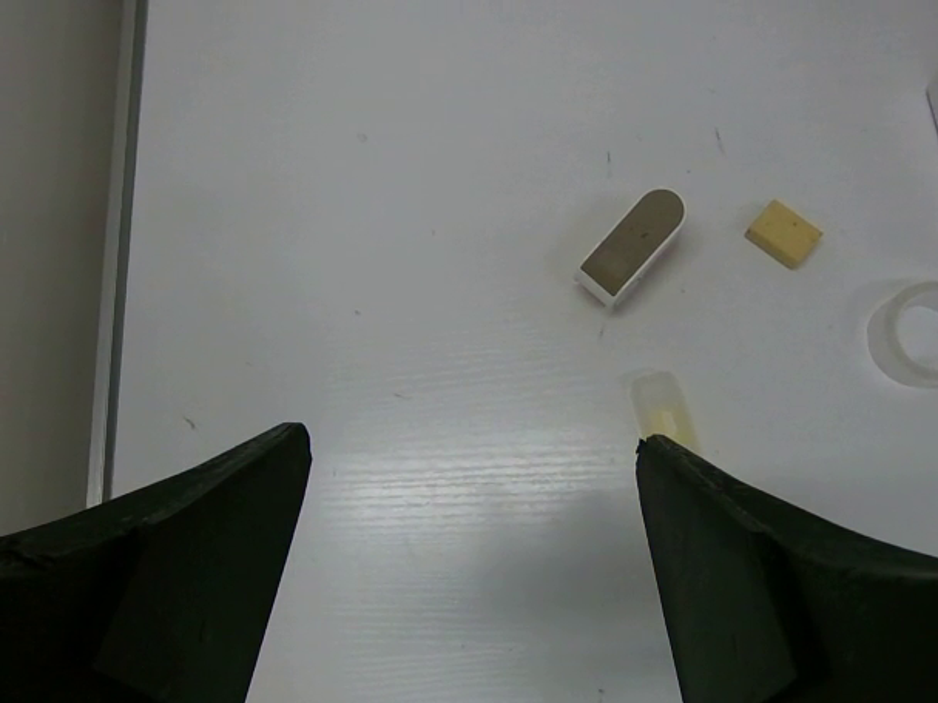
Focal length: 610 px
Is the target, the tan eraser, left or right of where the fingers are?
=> For the tan eraser, it's right.
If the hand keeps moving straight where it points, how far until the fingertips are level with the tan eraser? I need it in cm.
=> Roughly 18.4 centimetres.
